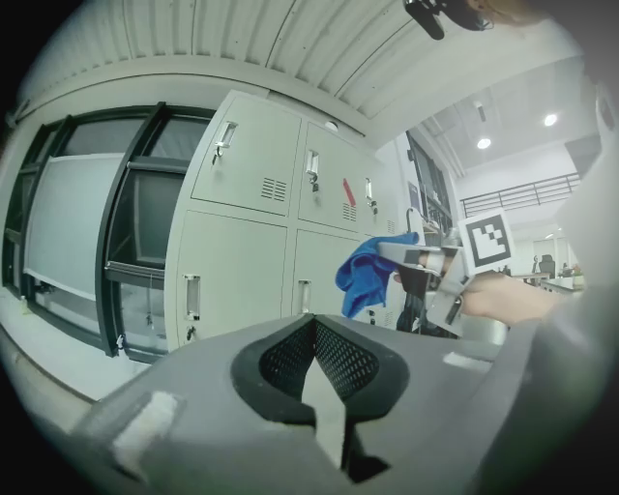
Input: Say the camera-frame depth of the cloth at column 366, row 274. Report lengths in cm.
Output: 21.9 centimeters
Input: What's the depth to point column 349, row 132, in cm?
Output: 126.0 centimeters
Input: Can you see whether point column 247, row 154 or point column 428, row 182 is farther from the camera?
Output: point column 428, row 182
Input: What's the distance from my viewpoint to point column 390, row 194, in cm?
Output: 69.5 centimeters
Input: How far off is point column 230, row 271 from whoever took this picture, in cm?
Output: 30.9 centimeters
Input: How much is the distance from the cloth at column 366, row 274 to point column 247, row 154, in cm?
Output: 42.1 centimeters
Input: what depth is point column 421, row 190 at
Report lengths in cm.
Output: 260.6 centimeters
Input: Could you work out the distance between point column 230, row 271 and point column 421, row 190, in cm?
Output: 366.6 centimeters
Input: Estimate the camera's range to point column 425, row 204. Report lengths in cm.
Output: 262.4 centimeters
